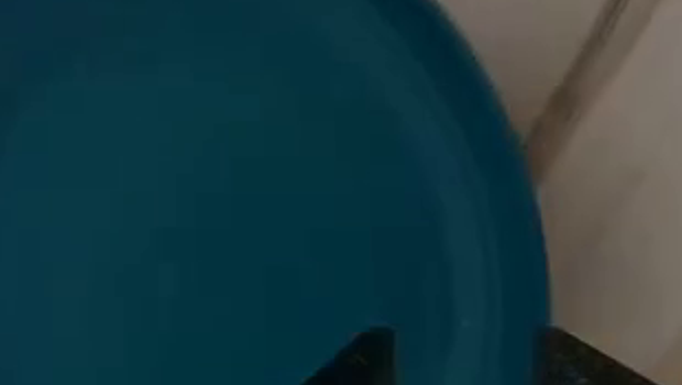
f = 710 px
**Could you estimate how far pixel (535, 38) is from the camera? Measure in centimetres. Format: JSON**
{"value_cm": 16.6}

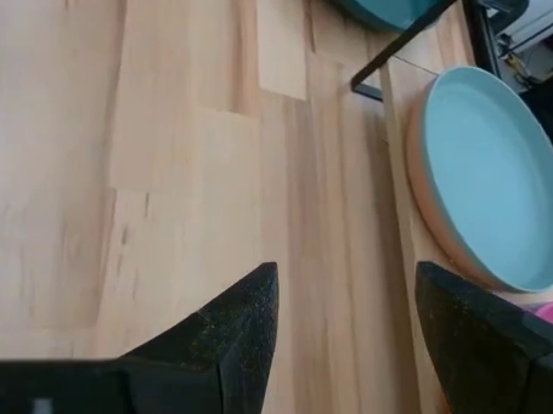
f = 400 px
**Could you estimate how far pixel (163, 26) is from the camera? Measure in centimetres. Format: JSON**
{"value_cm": 26.8}

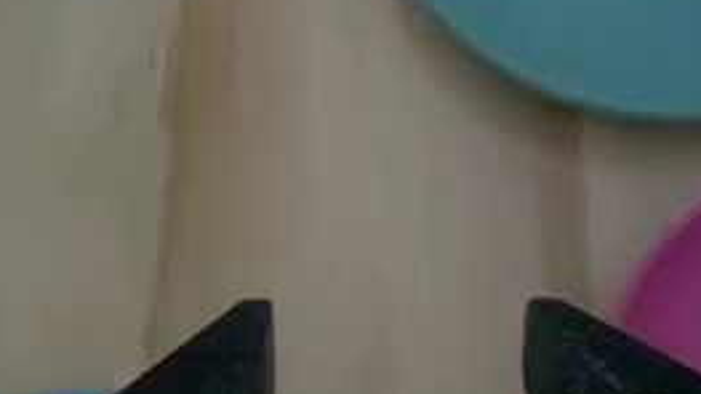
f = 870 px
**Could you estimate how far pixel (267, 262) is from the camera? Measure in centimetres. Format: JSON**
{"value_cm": 28.3}

